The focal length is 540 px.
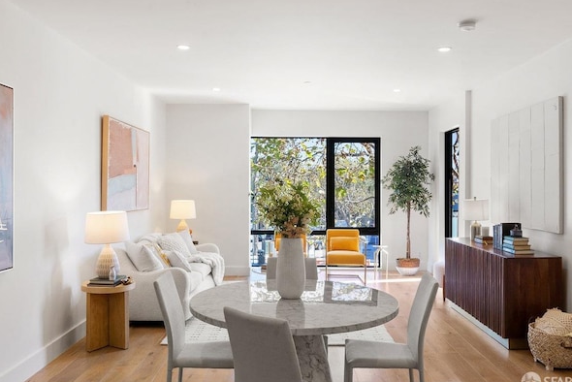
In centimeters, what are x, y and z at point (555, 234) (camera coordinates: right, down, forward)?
(237, 38, 468)

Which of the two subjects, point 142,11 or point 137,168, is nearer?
point 142,11

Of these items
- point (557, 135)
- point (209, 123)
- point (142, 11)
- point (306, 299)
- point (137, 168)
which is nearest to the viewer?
point (306, 299)

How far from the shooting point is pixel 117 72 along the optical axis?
5853 mm

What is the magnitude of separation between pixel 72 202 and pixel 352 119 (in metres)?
5.24

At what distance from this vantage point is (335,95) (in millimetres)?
7267

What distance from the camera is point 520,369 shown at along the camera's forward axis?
159 inches

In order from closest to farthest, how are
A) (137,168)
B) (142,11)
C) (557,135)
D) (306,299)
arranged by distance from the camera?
1. (306,299)
2. (142,11)
3. (557,135)
4. (137,168)

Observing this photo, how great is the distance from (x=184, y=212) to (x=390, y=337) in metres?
3.65

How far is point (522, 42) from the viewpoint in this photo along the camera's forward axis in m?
4.50

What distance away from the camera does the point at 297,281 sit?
2947mm

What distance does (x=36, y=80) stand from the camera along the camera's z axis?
160 inches

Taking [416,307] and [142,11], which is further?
[142,11]

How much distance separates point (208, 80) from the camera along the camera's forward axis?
6.31m

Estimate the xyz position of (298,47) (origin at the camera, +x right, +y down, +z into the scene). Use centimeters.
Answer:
(11, -127, 472)

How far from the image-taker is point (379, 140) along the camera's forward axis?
891cm

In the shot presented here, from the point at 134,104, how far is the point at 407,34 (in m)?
3.60

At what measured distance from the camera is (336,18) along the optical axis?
394 cm

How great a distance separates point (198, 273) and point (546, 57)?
13.3 ft

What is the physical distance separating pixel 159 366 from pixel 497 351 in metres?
2.79

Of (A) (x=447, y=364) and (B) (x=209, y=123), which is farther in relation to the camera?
(B) (x=209, y=123)

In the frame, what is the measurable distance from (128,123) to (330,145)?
3.72 m

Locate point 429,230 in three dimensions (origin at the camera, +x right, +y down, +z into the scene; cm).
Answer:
(234, 64, 874)
